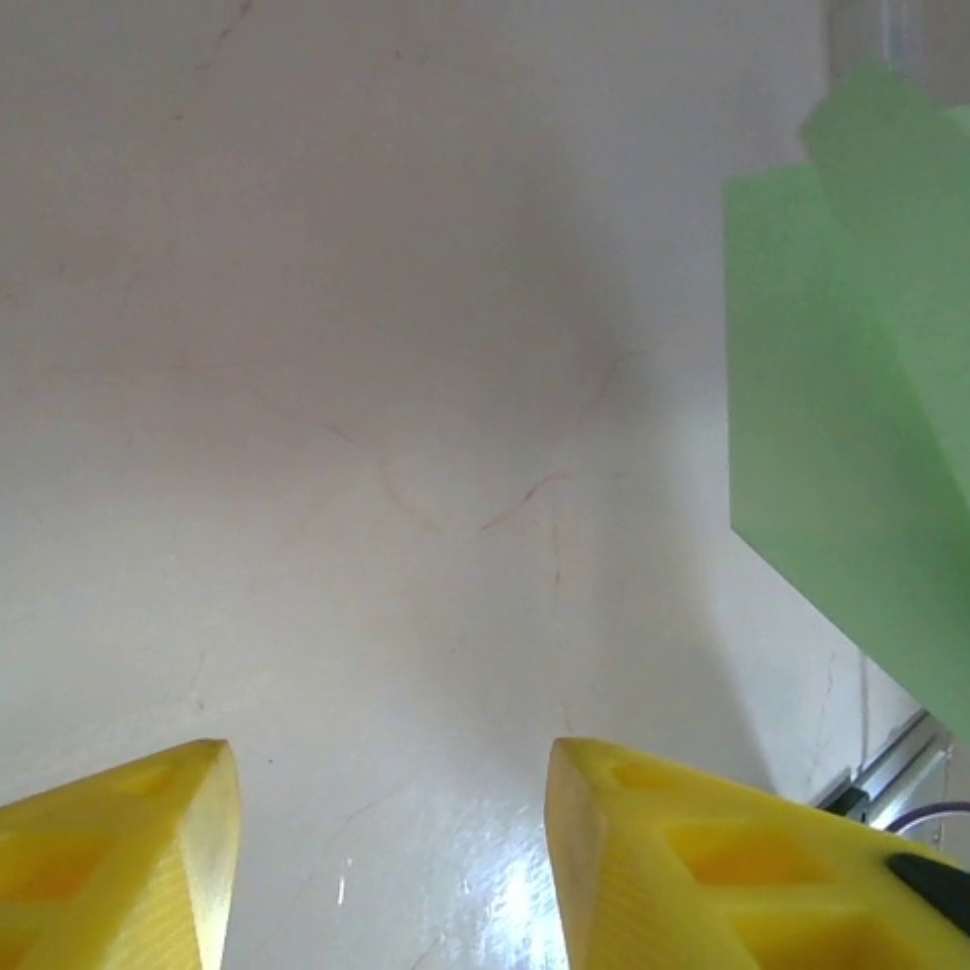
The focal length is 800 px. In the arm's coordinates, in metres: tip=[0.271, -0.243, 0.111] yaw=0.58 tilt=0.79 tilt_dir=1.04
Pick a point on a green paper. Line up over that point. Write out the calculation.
Green paper: at (874, 253)
Going straight down, the gripper lands at: (83, 612)
Offset right in the picture ≈ 0.153 m
Offset up in the picture ≈ 0.074 m
Picture right, in the arm's axes = (cos(yaw), sin(yaw)) = (cos(0.58), sin(0.58)) = (0.836, 0.548)
Picture up, in the arm's axes = (-sin(yaw), cos(yaw)) = (-0.548, 0.836)
Move = offset right * picture right + offset up * picture up = 0.153 * (0.836, 0.548) + 0.074 * (-0.548, 0.836) = (0.087, 0.146) m
New position = tip + move = (0.271, -0.243) + (0.087, 0.146) = (0.358, -0.097) m
Length of the move = sqrt(0.087^2 + 0.146^2) = 0.170 m
Lined up to begin with (within 0.02 m)? 0.170 >= 0.02, so no
